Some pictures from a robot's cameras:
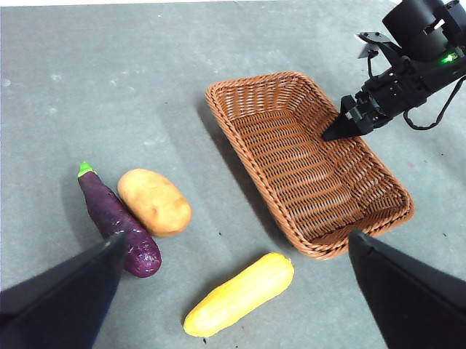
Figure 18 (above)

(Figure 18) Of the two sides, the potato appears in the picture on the left.
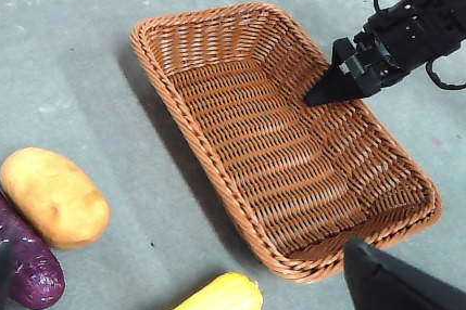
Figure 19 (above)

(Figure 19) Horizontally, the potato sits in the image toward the left.
